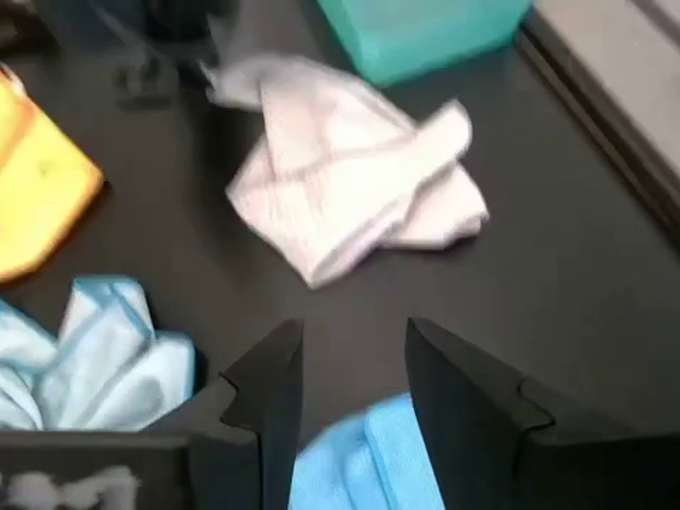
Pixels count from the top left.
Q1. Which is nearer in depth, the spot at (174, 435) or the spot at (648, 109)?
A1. I'd say the spot at (174, 435).

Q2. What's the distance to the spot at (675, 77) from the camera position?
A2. Its depth is about 153.9cm.

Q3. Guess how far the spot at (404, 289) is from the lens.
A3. It's roughly 38.7cm from the lens.

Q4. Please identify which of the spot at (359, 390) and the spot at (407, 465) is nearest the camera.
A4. Pretty sure it's the spot at (407, 465).

